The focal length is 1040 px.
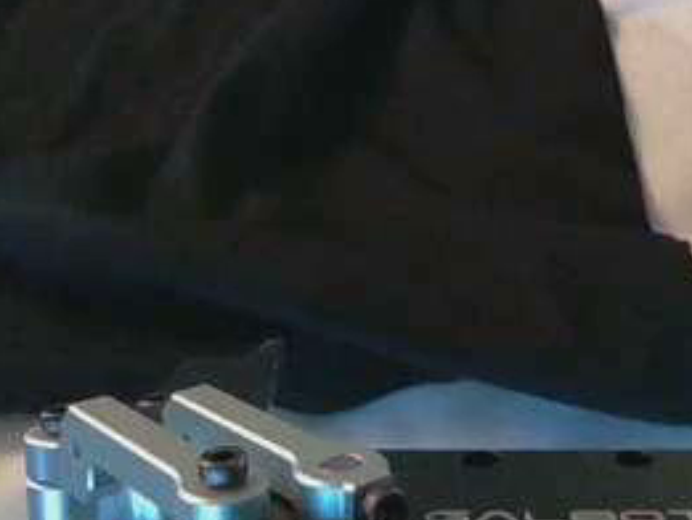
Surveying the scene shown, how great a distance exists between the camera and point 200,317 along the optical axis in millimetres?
287

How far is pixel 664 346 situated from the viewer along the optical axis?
0.217 metres

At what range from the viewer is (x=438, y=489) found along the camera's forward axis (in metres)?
0.138

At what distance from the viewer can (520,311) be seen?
23.9 centimetres

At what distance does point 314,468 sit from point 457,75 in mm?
208

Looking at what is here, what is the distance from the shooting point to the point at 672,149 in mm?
269

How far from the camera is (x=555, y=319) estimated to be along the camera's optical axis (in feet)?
0.767

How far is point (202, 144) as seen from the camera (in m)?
0.324

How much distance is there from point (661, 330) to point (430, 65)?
5.55 inches

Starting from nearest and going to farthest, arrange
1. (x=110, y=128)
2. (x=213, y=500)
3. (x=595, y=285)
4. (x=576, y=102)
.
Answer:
(x=213, y=500), (x=595, y=285), (x=576, y=102), (x=110, y=128)

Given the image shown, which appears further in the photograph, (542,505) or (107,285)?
(107,285)

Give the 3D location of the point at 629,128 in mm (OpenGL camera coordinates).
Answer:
(78, 36, -279)

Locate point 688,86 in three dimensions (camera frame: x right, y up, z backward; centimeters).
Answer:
(9.6, 4.8, -27.9)

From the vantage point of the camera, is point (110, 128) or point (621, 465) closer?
point (621, 465)

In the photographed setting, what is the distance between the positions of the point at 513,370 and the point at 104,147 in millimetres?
188

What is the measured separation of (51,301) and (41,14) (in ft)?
0.652

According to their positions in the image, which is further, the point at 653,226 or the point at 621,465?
the point at 653,226

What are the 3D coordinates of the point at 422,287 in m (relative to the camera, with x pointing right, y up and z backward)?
(0.019, -0.006, -0.255)

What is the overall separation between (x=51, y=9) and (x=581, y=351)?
1.105 feet

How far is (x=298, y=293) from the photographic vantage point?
0.869 ft

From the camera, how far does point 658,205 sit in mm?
260

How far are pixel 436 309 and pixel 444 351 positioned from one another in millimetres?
13

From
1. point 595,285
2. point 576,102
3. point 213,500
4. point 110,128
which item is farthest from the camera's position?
point 110,128
